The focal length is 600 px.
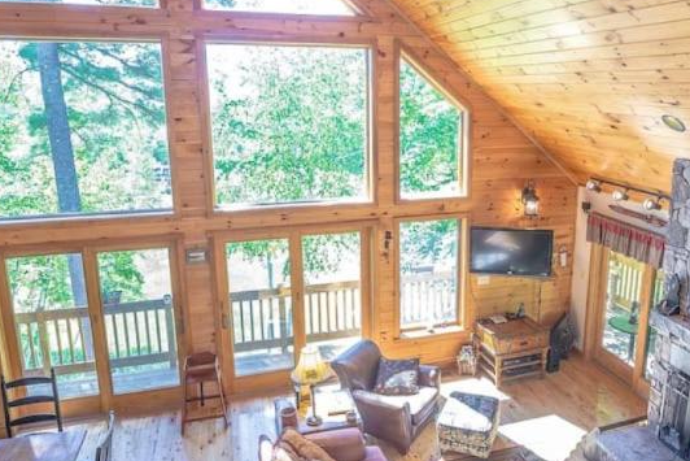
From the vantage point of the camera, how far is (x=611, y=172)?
5.90 m

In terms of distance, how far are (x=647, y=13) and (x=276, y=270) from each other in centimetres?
461

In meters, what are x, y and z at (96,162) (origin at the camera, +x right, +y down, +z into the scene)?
(-2.31, -0.65, 6.05)

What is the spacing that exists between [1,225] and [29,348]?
1.30m

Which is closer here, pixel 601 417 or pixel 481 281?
pixel 601 417

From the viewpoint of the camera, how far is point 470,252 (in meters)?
6.75

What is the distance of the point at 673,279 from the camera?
193 inches

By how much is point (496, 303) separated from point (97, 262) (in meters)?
4.37

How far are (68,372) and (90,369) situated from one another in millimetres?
202

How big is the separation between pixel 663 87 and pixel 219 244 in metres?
4.43

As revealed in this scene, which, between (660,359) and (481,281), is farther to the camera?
(481,281)

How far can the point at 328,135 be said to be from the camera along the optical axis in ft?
21.1

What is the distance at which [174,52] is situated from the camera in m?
5.87

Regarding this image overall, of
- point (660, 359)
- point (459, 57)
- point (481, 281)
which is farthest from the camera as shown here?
point (481, 281)

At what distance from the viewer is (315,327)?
6.85 metres

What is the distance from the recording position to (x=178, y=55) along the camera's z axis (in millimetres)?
5884

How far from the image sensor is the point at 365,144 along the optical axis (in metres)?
6.49

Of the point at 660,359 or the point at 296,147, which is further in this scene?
the point at 296,147

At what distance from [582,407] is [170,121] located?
5.09m

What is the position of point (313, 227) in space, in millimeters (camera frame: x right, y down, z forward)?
(-306, -34, 6521)

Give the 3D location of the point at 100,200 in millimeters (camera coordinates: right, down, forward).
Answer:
(-2304, -295, 6120)

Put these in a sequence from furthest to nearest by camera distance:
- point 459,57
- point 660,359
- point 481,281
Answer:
point 481,281, point 459,57, point 660,359

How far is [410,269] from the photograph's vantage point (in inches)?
274
